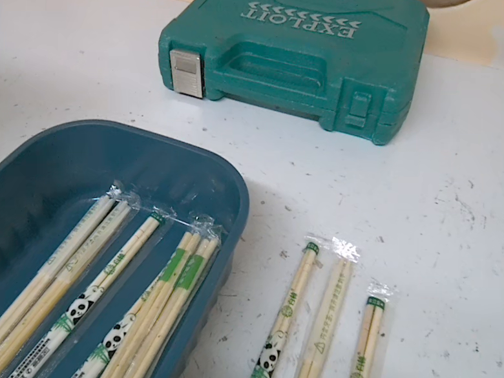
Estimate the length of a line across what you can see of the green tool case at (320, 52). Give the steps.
Physical size ≈ 24.1 cm
Endpoints: (177, 17), (416, 77)
Size in pixels = √((416 - 177)² + (77 - 17)²) = 246 px
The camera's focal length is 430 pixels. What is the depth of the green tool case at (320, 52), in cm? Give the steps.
Distance from the camera = focal length · physical size / size in pixels = 430 · 24.1 / 246 = 42.1 cm
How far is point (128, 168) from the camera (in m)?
0.333
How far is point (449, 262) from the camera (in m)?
0.323
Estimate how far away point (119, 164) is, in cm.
33.5
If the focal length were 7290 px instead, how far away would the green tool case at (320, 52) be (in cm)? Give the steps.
Distance from the camera = focal length · physical size / size in pixels = 7290 · 24.1 / 246 = 714.2 cm
